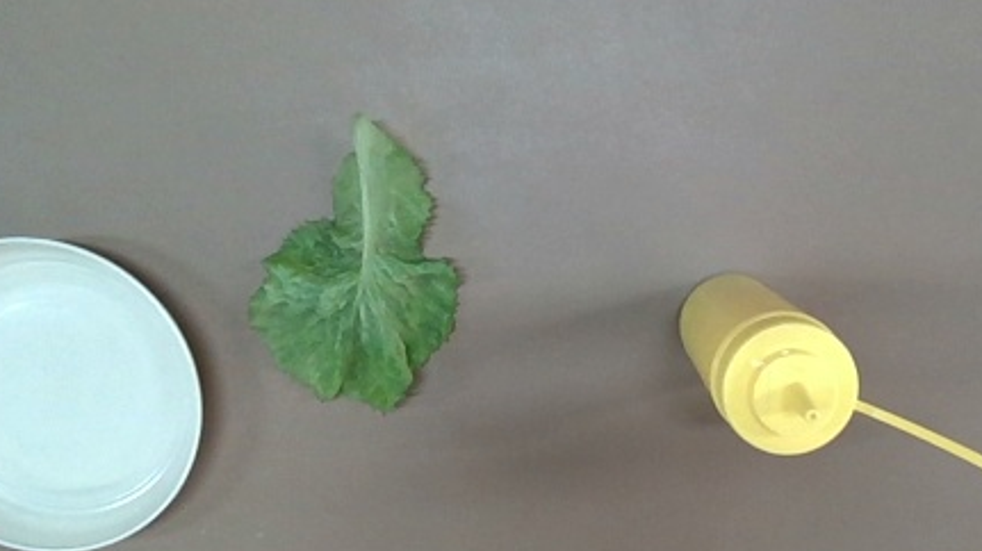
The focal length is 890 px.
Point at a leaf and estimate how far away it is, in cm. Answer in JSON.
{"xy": [352, 308], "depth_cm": 53.0}
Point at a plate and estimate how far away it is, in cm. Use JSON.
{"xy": [37, 395], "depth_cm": 55.2}
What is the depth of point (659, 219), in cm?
54.0
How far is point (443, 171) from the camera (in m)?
0.534
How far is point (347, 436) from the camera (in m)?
0.564
